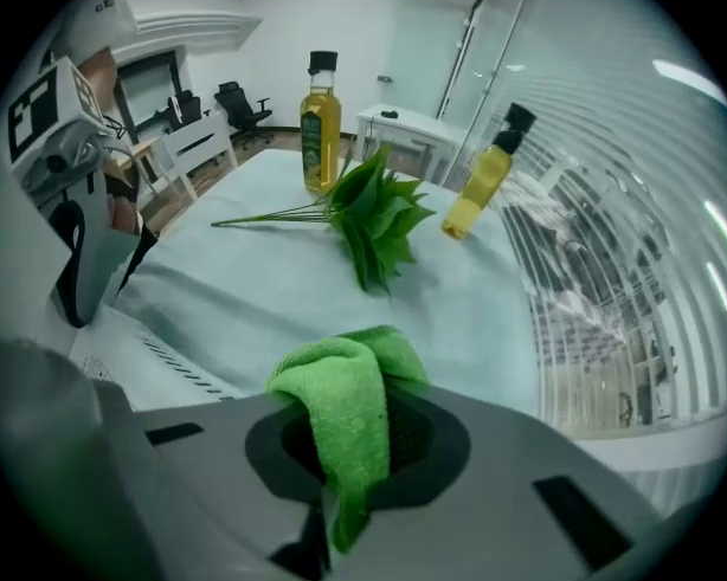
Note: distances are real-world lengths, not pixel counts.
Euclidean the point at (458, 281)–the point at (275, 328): 23.8 centimetres
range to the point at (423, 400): 7.1 centimetres
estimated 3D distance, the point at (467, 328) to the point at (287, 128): 443.7 centimetres
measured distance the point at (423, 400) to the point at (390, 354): 3.4 centimetres
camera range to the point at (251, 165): 31.1 centimetres
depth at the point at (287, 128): 267.0 centimetres
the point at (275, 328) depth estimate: 16.8 centimetres
